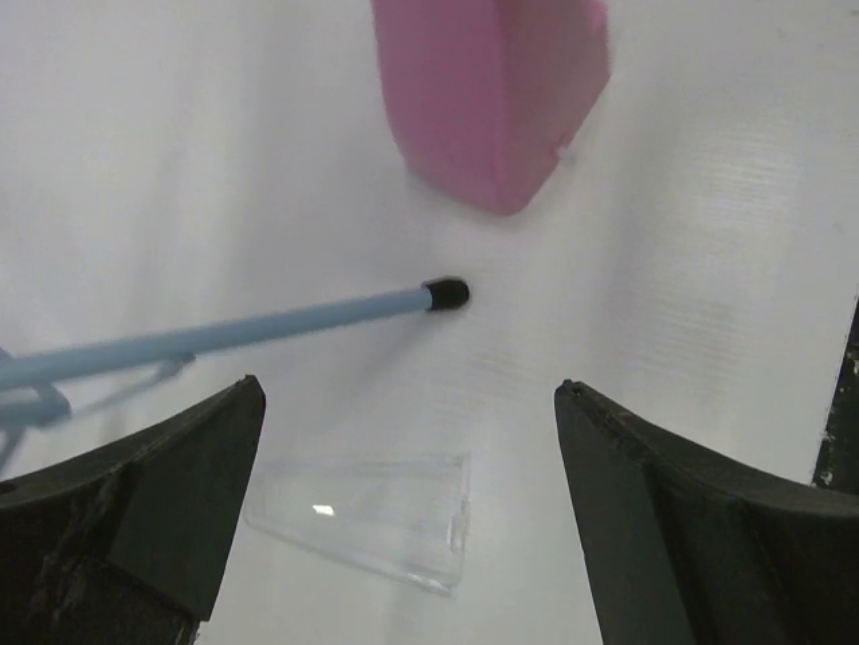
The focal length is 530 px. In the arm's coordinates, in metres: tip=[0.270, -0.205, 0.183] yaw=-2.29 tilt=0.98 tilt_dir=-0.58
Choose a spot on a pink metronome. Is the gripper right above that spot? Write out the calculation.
Pink metronome: at (493, 83)
Spot straight below the gripper: (480, 386)
Error right in the image ≈ 0.021 m
Error up in the image ≈ 0.119 m
Image right, in the arm's axes = (cos(yaw), sin(yaw)) = (cos(-2.29), sin(-2.29)) = (-0.659, -0.752)
Image up, in the arm's axes = (-sin(yaw), cos(yaw)) = (0.752, -0.659)
Move = error right × image right + error up × image up = 0.021 × (-0.659, -0.752) + 0.119 × (0.752, -0.659) = (0.076, -0.094) m
Target = tip + move = (0.270, -0.205) + (0.076, -0.094) = (0.346, -0.299) m
Length of the move = √(0.076² + (-0.094)²) = 0.121 m
Lined up (within 0.02 m)? 0.121 ≥ 0.02, so no
